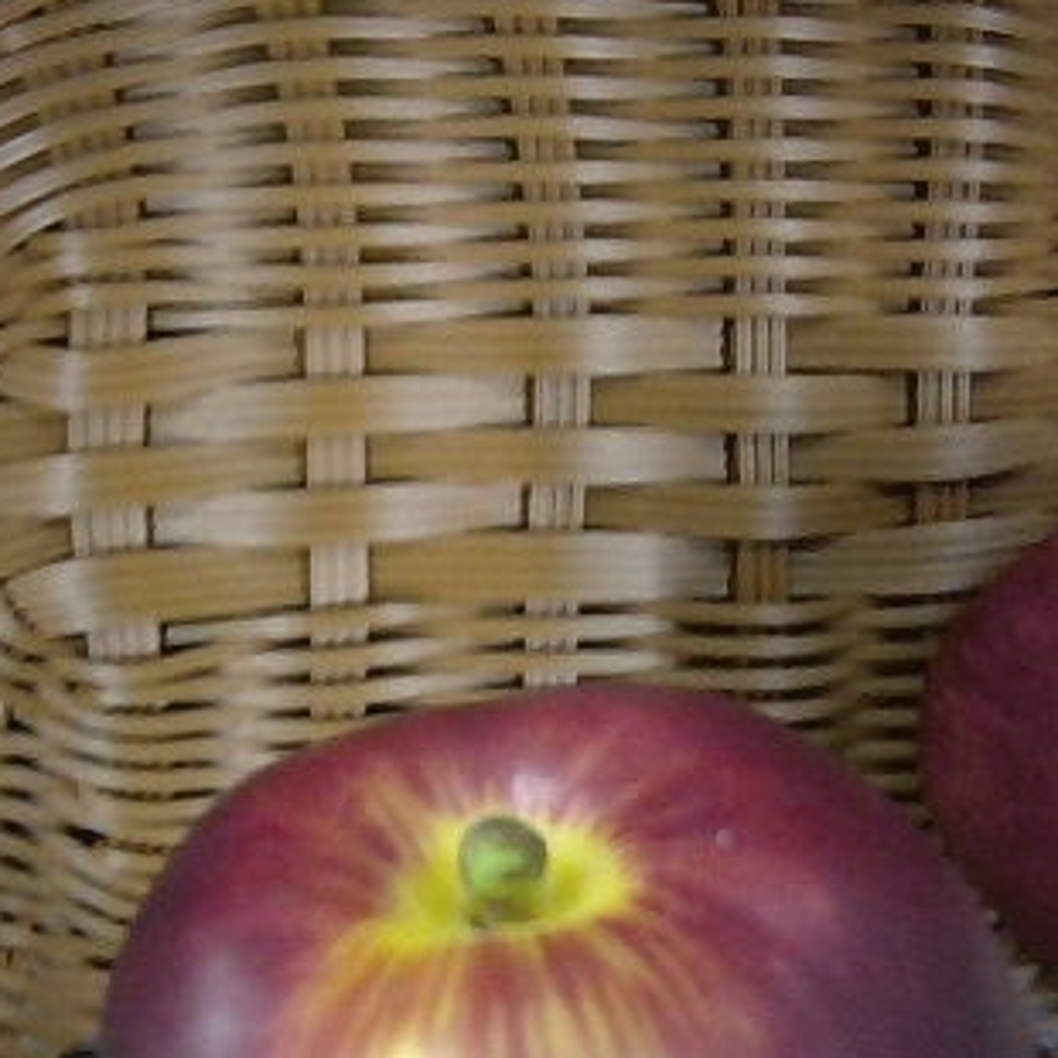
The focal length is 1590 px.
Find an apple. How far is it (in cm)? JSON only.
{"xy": [551, 1015], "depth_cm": 11.8}
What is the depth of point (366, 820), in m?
0.135
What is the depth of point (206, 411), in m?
0.235
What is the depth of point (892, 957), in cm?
12.5
